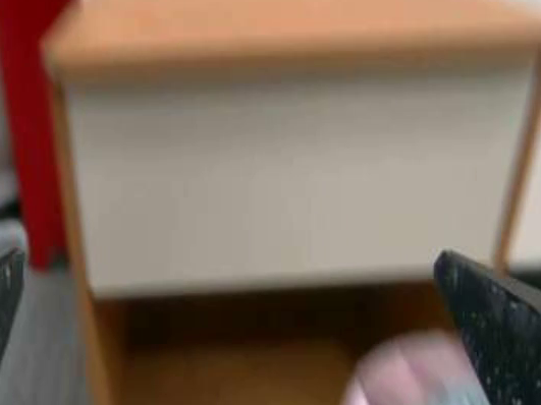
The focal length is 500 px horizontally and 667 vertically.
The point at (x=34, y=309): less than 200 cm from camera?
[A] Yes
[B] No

A

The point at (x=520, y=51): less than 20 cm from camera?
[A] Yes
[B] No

B

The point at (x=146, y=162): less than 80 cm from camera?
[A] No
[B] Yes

B

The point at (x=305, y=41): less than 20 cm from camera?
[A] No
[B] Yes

A

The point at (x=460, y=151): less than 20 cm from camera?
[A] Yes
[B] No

B

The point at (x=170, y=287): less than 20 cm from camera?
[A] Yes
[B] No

B

